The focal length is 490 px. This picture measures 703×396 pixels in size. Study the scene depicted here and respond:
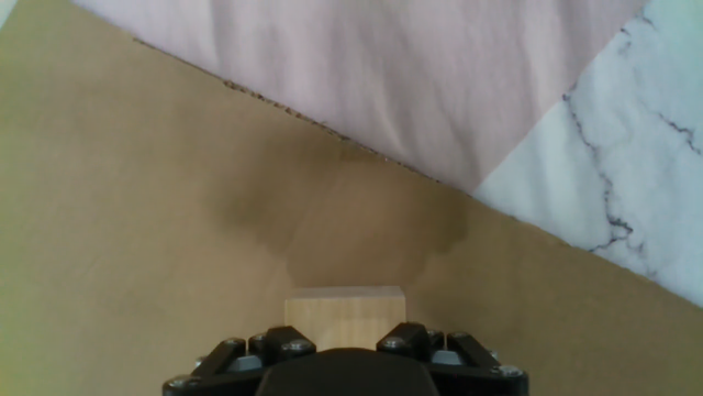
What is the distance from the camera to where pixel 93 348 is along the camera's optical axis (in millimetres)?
304

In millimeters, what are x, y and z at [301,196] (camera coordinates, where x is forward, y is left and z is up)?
(309, 33, -2)

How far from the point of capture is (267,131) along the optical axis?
0.311 metres

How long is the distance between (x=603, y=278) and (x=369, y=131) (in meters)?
0.173

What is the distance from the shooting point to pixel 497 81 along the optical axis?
12.61 inches

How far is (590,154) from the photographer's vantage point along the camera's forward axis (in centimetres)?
31.8

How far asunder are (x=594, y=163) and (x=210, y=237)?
0.811 ft

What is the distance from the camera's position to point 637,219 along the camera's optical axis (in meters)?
0.316

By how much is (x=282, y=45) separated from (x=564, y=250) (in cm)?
22.0

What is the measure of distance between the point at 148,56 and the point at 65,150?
7.8cm

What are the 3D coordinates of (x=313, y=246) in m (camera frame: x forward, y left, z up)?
(0.307, 0.026, -0.033)

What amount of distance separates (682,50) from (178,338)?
0.369 m

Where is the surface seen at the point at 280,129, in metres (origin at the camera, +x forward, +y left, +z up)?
(0.312, 0.047, 0.040)

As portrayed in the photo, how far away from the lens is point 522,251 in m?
0.310

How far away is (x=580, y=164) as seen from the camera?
0.318 meters

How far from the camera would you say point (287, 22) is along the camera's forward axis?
0.321m

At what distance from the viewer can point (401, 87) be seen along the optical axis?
1.049 ft

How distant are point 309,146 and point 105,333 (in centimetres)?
16.9
